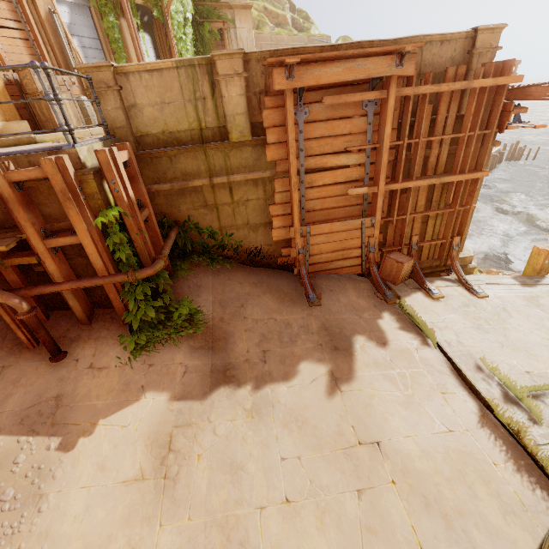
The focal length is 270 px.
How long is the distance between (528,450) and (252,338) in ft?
14.1

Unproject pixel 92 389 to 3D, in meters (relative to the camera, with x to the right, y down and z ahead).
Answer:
(-2.81, 1.78, 4.23)

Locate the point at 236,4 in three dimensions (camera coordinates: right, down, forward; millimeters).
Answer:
(-1885, -13322, 13555)

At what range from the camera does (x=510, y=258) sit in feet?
45.0

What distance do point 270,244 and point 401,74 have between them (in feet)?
14.2

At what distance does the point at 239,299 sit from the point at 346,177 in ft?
12.3

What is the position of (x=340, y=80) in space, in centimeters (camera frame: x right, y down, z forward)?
(120, -355, 502)

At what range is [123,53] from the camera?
9.88m

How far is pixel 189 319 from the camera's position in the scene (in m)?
5.36

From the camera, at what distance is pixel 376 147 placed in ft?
20.2

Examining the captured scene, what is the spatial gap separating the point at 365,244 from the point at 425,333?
2.57 metres

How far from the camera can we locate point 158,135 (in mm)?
5637

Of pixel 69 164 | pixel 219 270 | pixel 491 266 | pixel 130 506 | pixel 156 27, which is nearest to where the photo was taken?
pixel 130 506

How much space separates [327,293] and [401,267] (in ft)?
6.48

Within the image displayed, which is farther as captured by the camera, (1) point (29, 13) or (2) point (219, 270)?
(1) point (29, 13)

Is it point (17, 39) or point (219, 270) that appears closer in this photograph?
point (219, 270)

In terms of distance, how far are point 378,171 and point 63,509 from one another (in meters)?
7.57

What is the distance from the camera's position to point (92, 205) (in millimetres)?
4281

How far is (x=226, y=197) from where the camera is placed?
6379mm

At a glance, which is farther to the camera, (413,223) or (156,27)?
(156,27)

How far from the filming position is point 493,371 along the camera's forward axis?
4738mm

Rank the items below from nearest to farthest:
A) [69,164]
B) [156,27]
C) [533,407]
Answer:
[69,164] < [533,407] < [156,27]

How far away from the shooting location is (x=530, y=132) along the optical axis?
45875 mm
